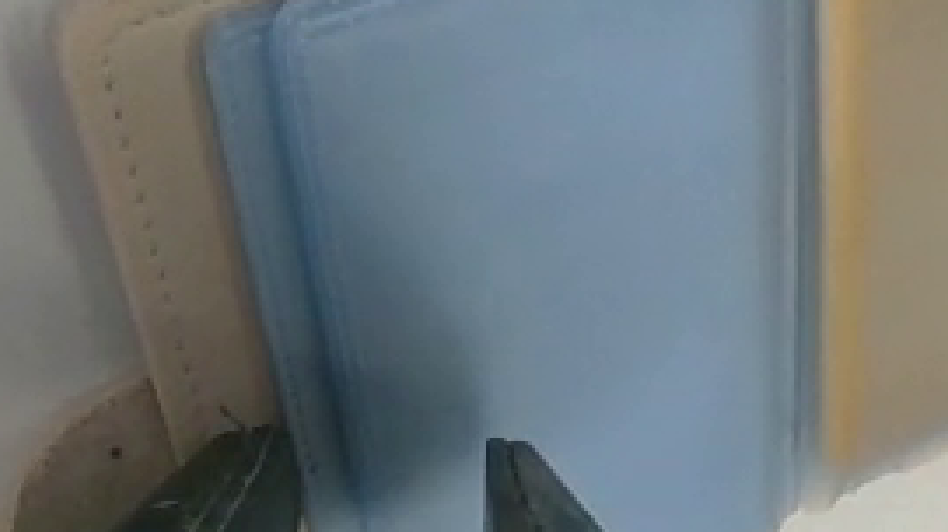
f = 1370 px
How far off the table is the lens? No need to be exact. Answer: 12 cm
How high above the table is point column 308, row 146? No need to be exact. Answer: 0 cm
